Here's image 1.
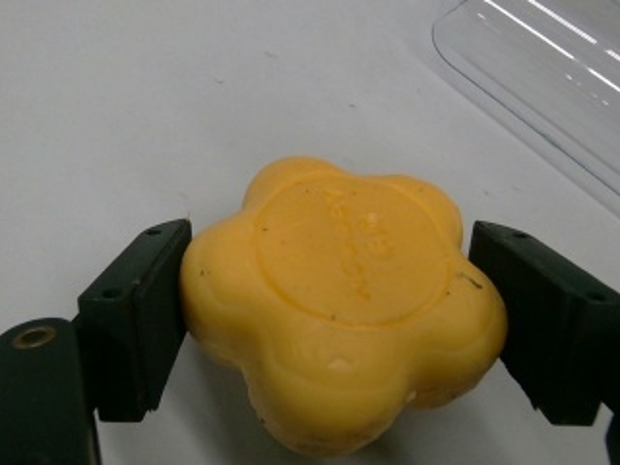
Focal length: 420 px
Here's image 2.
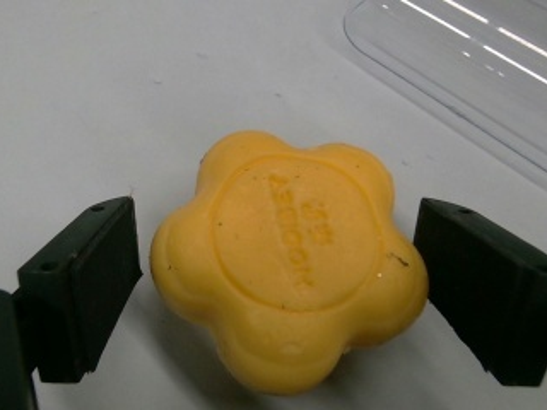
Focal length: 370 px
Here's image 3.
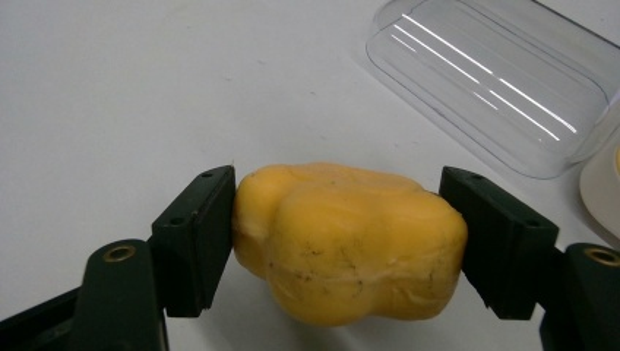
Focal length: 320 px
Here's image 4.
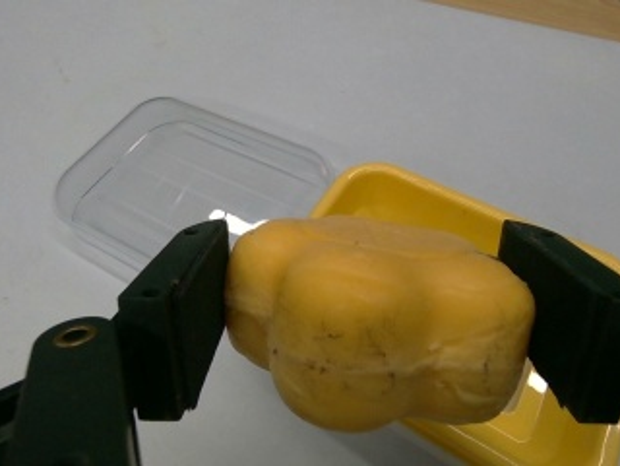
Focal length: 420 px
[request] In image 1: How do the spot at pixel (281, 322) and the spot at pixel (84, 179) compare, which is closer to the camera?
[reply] The spot at pixel (281, 322).
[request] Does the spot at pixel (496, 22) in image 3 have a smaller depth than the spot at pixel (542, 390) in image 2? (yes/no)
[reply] No.
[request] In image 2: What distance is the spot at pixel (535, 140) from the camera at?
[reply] 148 mm.
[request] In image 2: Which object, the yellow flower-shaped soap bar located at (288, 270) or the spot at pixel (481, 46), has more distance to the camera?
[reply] The spot at pixel (481, 46).
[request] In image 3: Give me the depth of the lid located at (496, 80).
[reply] 187 mm.
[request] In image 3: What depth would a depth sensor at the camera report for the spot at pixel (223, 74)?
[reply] 177 mm.
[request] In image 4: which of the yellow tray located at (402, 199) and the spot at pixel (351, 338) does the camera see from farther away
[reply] The yellow tray located at (402, 199).
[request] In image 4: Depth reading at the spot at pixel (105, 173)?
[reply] 250 mm.
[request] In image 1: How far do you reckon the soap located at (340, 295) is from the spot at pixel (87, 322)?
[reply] 40 mm.
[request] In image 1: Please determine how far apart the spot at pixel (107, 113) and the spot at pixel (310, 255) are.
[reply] 102 mm.
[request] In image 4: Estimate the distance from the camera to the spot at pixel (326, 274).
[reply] 71 mm.
